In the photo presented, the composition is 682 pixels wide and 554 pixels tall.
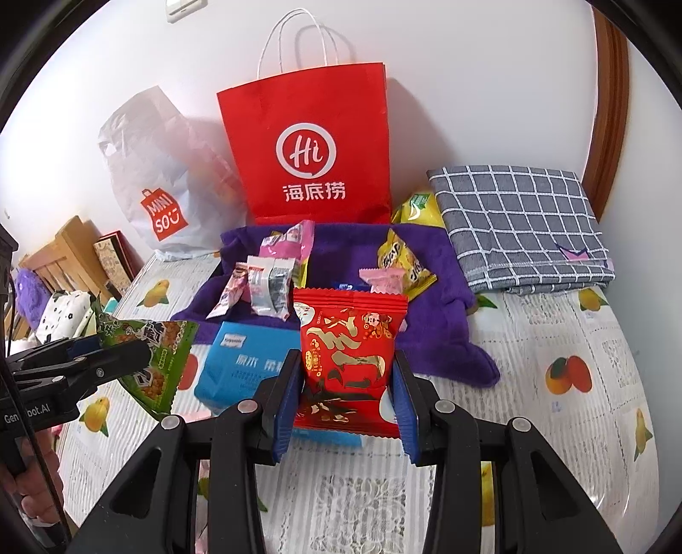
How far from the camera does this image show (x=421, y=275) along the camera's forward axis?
31.9cm

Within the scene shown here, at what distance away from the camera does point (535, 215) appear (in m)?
0.349

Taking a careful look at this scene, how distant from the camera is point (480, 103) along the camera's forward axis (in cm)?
31.9

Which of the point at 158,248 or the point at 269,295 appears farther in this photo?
the point at 158,248

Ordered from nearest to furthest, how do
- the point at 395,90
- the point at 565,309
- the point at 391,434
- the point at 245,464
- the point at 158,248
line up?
the point at 245,464 < the point at 391,434 < the point at 565,309 < the point at 395,90 < the point at 158,248

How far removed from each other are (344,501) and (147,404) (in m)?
0.172

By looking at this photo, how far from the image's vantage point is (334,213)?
0.389 metres

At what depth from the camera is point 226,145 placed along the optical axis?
40.7 centimetres

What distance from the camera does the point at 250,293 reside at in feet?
1.014

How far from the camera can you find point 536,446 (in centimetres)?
5.1

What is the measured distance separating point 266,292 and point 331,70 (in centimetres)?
28.5

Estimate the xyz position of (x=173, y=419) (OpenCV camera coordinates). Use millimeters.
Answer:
(-56, 42, 64)

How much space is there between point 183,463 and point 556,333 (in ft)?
1.239

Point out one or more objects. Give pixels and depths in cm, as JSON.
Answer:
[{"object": "folded grey checked cloth", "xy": [520, 226], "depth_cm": 34.2}, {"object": "yellow packet", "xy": [416, 209], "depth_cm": 38.7}, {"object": "red snack packet", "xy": [348, 362], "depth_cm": 10.5}, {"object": "blue tissue pack", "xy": [243, 367], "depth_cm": 20.9}]

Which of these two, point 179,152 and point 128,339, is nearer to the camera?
point 128,339

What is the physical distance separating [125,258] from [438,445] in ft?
3.048

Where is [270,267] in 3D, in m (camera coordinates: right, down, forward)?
(-0.088, -0.027, 0.296)

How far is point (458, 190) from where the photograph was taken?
1.226 ft
